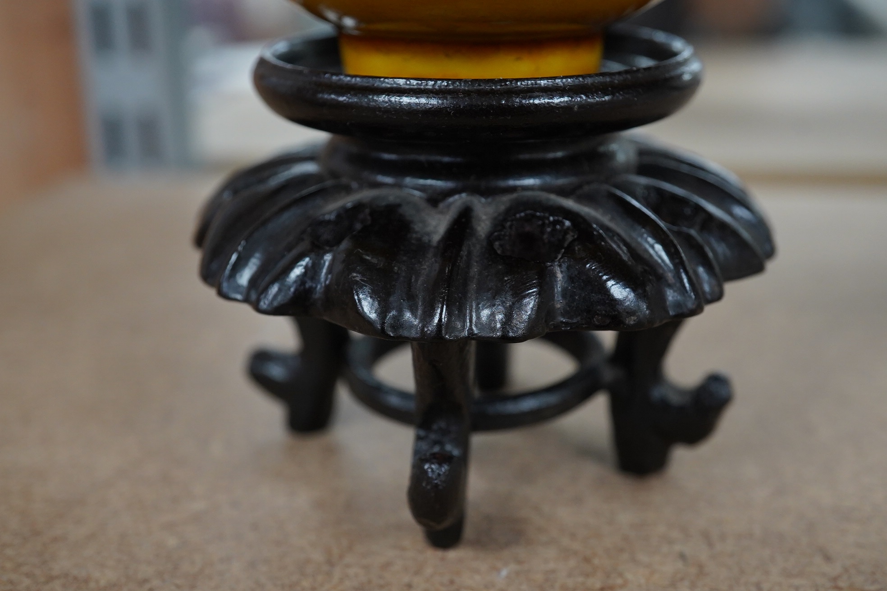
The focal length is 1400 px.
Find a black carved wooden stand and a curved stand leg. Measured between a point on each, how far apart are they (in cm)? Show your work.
Black carved wooden stand: at (484, 248), depth ≈ 29.7 cm
Curved stand leg: at (441, 438), depth ≈ 31.5 cm
Gap in the image plane ≈ 4.3 cm
Depth gap = 31.5 - 29.7 = 1.8 cm
Total distance = √(gap in the image plane² + depth gap²) = √(4.3² + 1.8²) = 4.7 cm
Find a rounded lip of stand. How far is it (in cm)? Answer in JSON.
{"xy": [481, 103], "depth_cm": 29.7}
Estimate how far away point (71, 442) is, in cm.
37.8
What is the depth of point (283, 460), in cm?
37.0
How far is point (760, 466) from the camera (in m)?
0.365
